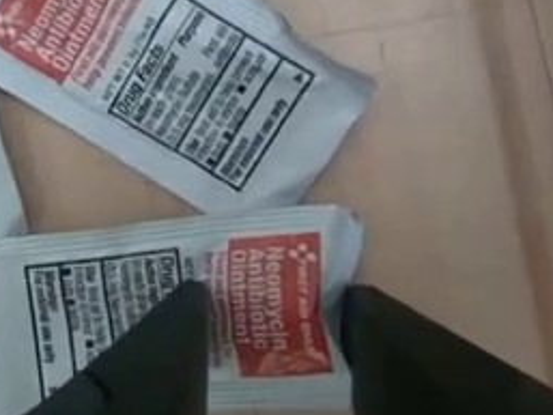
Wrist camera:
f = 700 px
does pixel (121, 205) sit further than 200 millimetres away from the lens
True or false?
False
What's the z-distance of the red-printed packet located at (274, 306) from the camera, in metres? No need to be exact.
0.10
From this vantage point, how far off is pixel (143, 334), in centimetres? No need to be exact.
8
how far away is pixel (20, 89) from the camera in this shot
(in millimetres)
102
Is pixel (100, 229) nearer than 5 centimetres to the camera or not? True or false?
False
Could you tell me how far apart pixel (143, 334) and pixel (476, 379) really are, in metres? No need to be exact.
0.04
